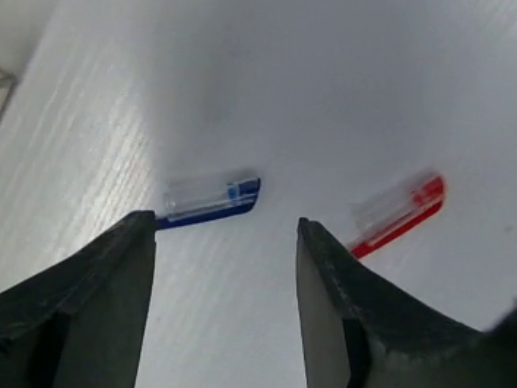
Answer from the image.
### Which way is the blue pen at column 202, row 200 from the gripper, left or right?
Left

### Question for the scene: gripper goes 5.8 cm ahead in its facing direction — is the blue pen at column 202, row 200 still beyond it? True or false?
False

